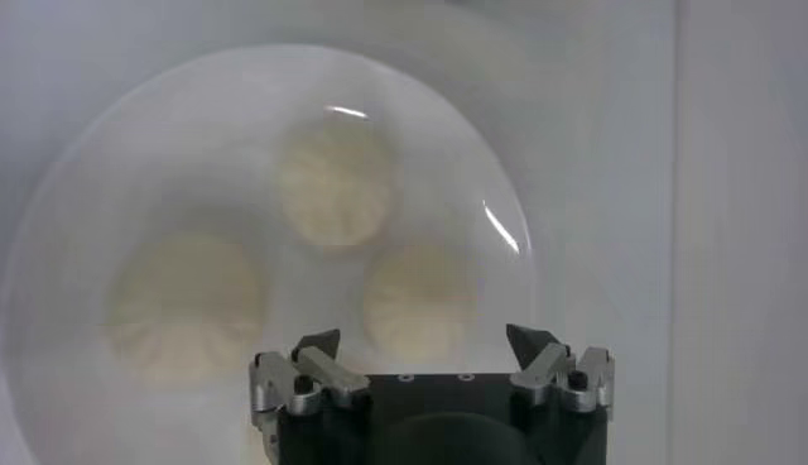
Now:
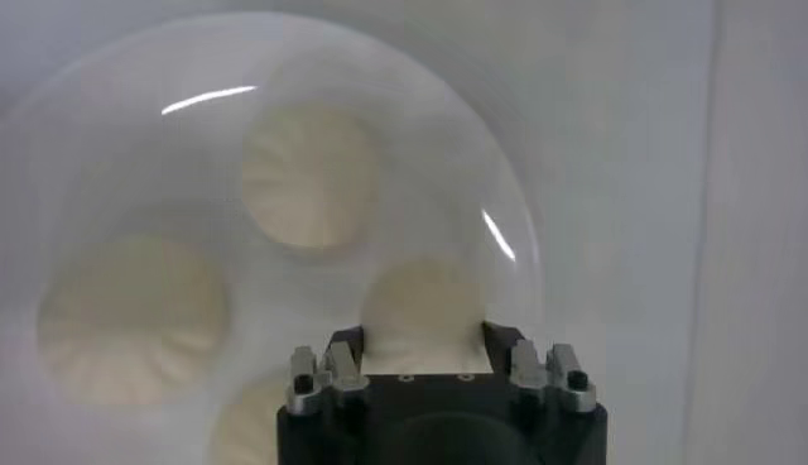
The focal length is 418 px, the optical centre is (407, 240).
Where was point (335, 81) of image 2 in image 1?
[352, 98]
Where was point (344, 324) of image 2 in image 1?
[365, 308]
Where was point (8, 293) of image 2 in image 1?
[85, 283]
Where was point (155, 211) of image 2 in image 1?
[203, 212]
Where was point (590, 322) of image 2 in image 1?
[578, 305]
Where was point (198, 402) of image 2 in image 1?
[242, 380]
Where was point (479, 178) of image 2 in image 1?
[476, 178]
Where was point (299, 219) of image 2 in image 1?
[324, 217]
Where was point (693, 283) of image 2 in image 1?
[666, 269]
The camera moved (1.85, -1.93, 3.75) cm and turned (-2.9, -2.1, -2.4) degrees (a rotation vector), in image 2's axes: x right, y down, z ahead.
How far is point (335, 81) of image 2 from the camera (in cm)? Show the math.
Same point in image 1: (352, 98)
Lens distortion: small
Corrected for the turn = (352, 98) rotated by (2.9, 2.1, 2.4) degrees = (373, 73)
Parallax in x = 373 - 335 = 38 px
Pixels from centre = 373 - 407 = -34 px
Depth = (focal length * move right - pixels from centre * move ahead) / parallax = (418 * 1.85 - (-34) * 3.75) / 38 = (773.3 - (-127.5)) / 38 = 900.8 / 38 = 23.7 cm
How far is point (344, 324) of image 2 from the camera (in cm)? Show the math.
Same point in image 1: (365, 308)
Lens distortion: small
Corrected for the turn = (365, 308) rotated by (2.9, 2.1, 2.4) degrees = (378, 285)
Parallax in y = 285 - 324 = -39 px
Pixels from centre = 285 - 240 = 45 px
Depth = (focal length * move down - pixels from centre * move ahead) / parallax = (418 * (-1.93) - 45 * 3.75) / (-39) = (-806.74 - 168.75) / (-39) = -975.49 / (-39) = 25.0 cm
